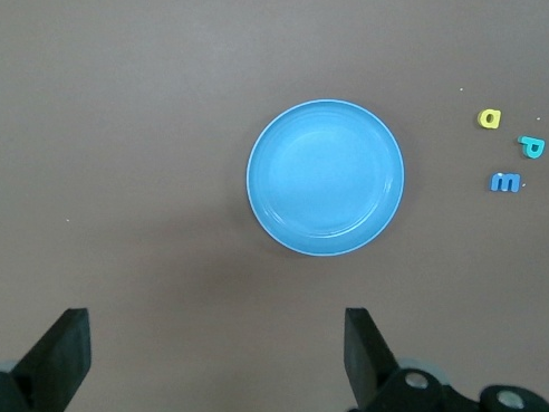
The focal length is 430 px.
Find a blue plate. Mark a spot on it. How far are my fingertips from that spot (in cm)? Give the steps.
Where the fingertips would meet: at (218, 318), depth ≈ 16.4 cm
Blue plate: at (325, 166), depth ≈ 55.5 cm
Ahead = object depth - fingertip depth = 55.5 - 16.4 = 39.1 cm
Right of the fingertips ≈ 11.2 cm
Down from the fingertips ≈ -4.6 cm
Straight-line distance = √(ahead² + right² + down²) = √(39.1² + 11.2² + (-4.6)²) = 40.9 cm
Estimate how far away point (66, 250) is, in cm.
56.5
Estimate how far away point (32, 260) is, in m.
0.57
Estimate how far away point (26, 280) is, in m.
0.57
